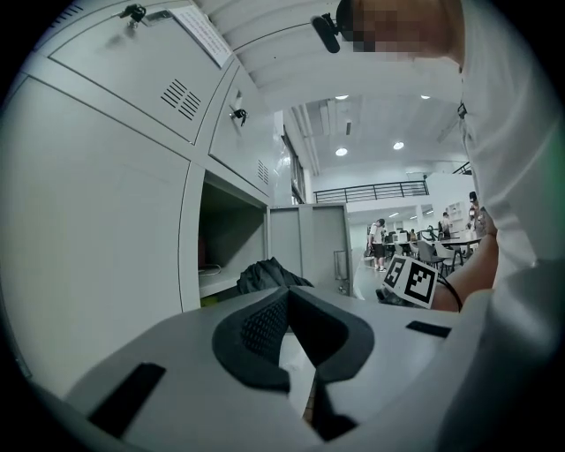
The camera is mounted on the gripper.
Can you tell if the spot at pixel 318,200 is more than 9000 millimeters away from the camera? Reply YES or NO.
NO
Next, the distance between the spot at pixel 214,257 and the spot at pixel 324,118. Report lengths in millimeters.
Going straight from the spot at pixel 214,257 to the spot at pixel 324,118 covers 4746 millimeters.
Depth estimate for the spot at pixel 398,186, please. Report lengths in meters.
The spot at pixel 398,186 sits 4.649 meters from the camera.
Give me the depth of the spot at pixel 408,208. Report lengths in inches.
The camera is separated from the spot at pixel 408,208 by 178.6 inches.
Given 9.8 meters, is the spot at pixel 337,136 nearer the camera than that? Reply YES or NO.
YES
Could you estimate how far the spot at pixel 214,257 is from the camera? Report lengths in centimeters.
The range from the camera to the spot at pixel 214,257 is 53.8 centimeters.
